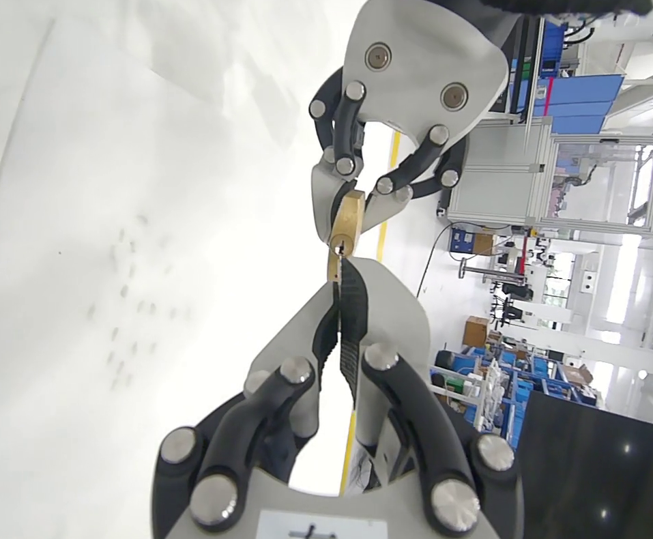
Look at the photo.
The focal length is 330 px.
Prompt: Pick the farther one: the padlock at (347, 220) or the spot at (606, 291).
Response: the spot at (606, 291)

Prompt: The spot at (437, 119) — depth? Answer in inches.
Response: 5.9 inches

Prompt: distance from camera to the spot at (536, 415)? Answer in inches.
Response: 72.0 inches

Prompt: How far is the spot at (422, 232) from me, looking through this camera? Answer in inches.
Response: 116.1 inches

Prompt: Tell me which of the spot at (241, 140) and the spot at (96, 374) sits nearer to the lens.
Response: the spot at (96, 374)

